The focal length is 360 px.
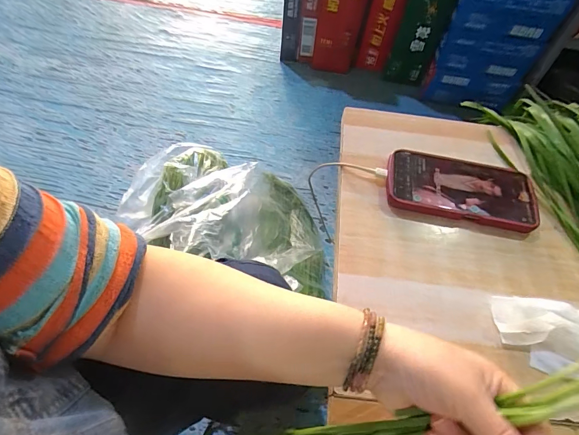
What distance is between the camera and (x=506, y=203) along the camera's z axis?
0.391 m

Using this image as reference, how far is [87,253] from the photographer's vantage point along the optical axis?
0.230m

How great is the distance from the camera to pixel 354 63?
1.187 m

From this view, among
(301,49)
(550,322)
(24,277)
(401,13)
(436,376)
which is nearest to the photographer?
(24,277)

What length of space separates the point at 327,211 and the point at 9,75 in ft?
3.508

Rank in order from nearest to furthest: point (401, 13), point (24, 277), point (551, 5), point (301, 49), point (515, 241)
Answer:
point (24, 277) < point (515, 241) < point (551, 5) < point (401, 13) < point (301, 49)

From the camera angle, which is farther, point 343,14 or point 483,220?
point 343,14

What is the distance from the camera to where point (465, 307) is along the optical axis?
34.6 centimetres

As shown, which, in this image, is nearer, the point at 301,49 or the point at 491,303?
the point at 491,303

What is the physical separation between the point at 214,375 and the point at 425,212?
0.879 feet

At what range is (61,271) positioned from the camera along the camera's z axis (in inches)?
8.65

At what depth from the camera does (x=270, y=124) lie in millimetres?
1084

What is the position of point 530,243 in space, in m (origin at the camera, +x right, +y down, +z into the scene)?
(0.259, 0.028, 0.384)

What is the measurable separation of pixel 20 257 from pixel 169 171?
2.068 ft

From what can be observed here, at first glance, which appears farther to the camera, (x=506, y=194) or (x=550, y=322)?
(x=506, y=194)

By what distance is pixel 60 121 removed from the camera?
40.61 inches

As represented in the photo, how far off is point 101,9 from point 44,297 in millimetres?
1442

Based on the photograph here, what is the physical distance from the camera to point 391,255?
1.210ft

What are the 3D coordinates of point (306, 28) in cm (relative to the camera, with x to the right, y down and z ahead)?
(5.1, -56.9, 107.4)

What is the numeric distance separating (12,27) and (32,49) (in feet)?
0.485

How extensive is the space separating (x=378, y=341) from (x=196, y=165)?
2.239 feet

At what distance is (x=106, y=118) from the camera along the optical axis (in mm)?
1047

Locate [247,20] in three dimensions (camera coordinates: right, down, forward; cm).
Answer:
(-15.1, -71.2, 128.6)
